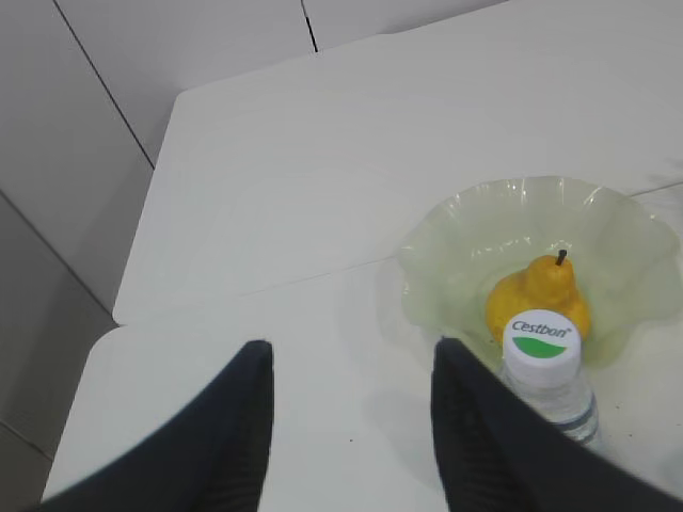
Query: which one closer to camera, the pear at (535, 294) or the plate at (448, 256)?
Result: The pear
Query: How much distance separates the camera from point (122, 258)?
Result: 128.1 cm
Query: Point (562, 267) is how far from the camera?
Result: 37.1 cm
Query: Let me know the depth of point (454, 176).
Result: 62.0 cm
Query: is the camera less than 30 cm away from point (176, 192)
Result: No
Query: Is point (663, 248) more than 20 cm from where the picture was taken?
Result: Yes
